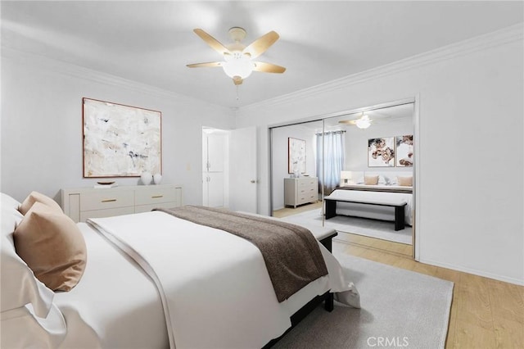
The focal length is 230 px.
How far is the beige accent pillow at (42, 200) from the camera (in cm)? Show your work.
Edge pixels: (18, 209), (60, 207)
True span ≈ 30.5 cm
Span in the image = √((60 − 18)² + (209 − 207)²) = 42 px
Depth = focal length × true span / span in the image = 230 × 30.5 / 42 = 167.0 cm
